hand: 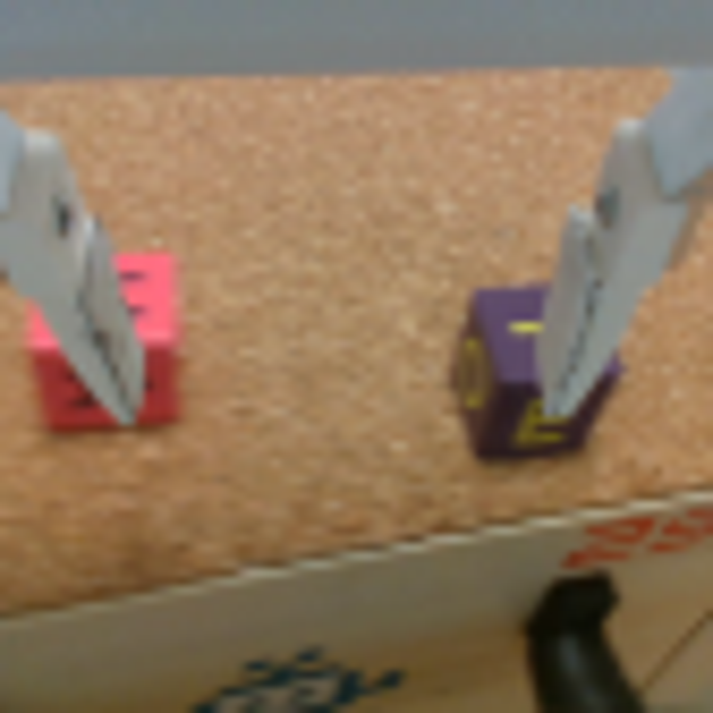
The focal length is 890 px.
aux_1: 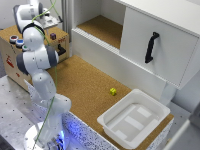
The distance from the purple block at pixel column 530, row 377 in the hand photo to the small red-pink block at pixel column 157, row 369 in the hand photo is 9.8 centimeters.
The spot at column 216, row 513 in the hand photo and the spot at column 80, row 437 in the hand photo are 4.5 centimeters apart.
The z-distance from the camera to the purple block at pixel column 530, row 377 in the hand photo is 23.3 centimeters.
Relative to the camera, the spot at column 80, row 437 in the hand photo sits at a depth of 24.8 centimeters.
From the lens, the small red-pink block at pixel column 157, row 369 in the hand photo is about 23.5 centimeters away.
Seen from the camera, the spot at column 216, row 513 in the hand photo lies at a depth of 23.8 centimeters.
